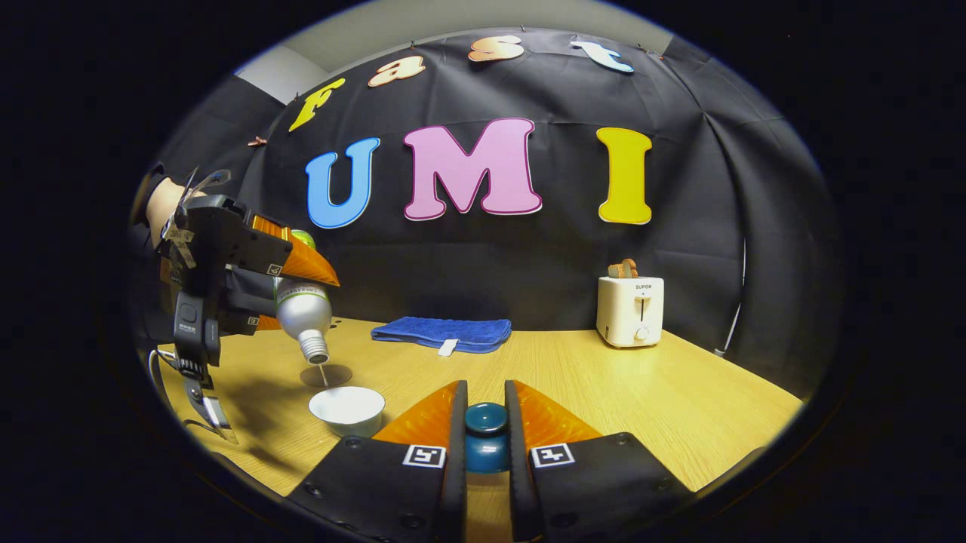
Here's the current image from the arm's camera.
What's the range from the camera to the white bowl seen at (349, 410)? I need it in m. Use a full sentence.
The estimated depth of the white bowl seen at (349, 410) from the camera is 0.183 m.

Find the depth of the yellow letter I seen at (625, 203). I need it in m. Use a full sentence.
Measured from the camera, the yellow letter I seen at (625, 203) is 0.519 m away.

